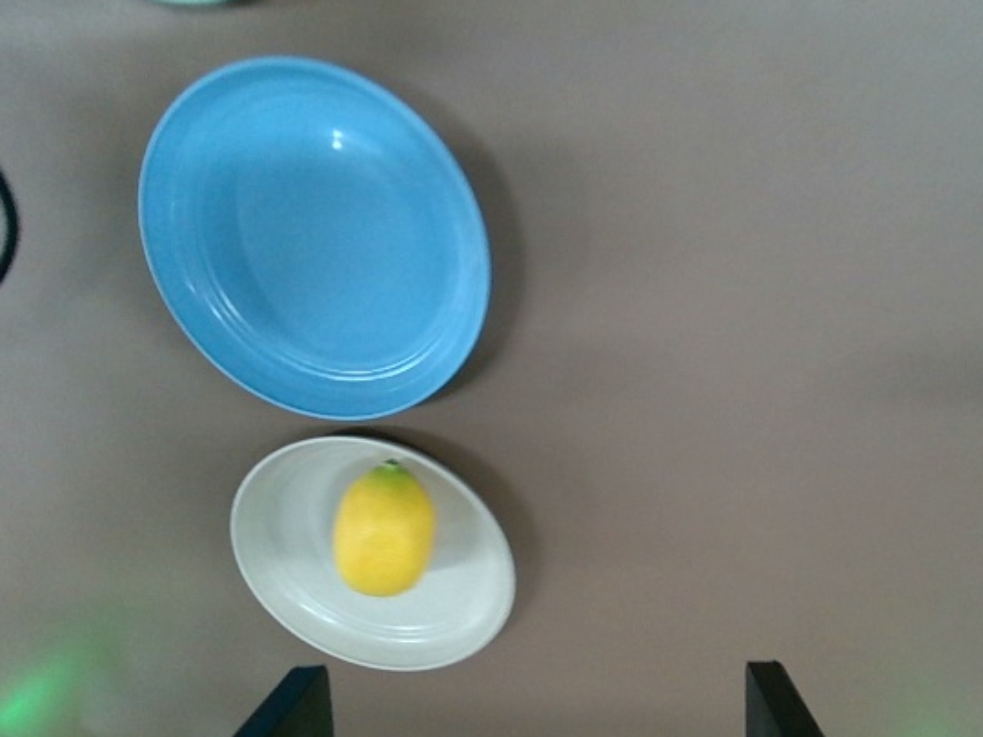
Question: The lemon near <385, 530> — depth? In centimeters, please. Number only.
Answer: 41.9

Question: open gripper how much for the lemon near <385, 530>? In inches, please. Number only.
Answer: 2.3

